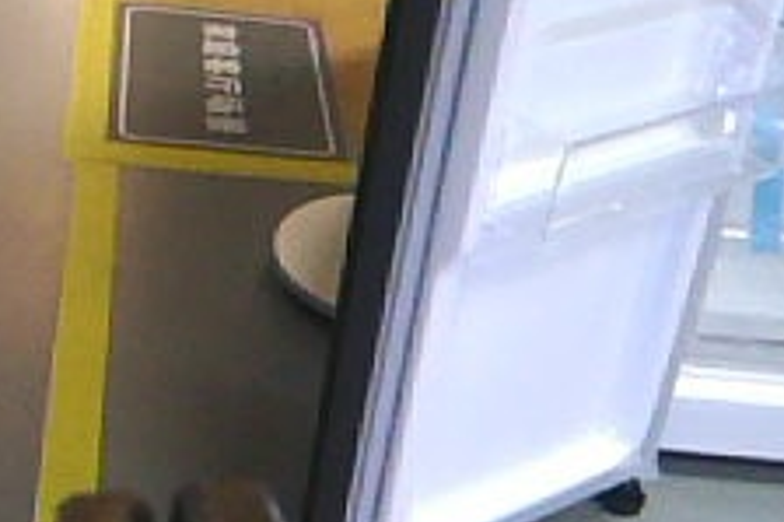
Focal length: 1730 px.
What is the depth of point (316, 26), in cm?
254.1
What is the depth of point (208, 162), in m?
2.122
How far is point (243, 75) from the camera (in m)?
2.369
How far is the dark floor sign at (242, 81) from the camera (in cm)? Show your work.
True size ≈ 29.0 cm
Endpoints: (116, 70), (328, 89)
Size in the image = √((328 − 116)² + (89 − 70)²) = 213 px
Depth = focal length × true size / size in the image = 1730 × 29.0 / 213 = 235.5 cm
